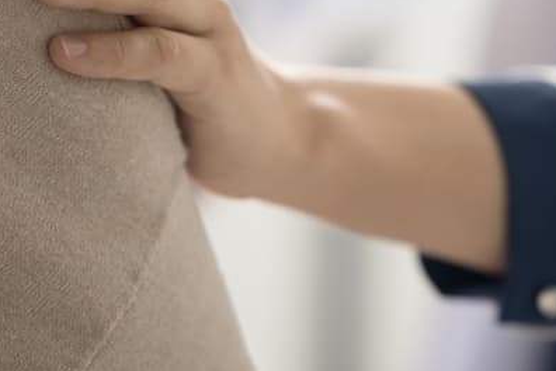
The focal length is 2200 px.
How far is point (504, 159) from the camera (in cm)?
74.9
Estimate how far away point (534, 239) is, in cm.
74.7
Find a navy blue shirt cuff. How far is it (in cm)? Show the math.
Location: (548, 210)
Edges: (548, 83), (548, 325)
Size in the image = 325 - 83 = 242 px
Physical size ≈ 8.3 cm
Depth = focal length · physical size / size in the image = 2200 · 8.3 / 242 = 75.5 cm
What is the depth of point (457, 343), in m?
1.08
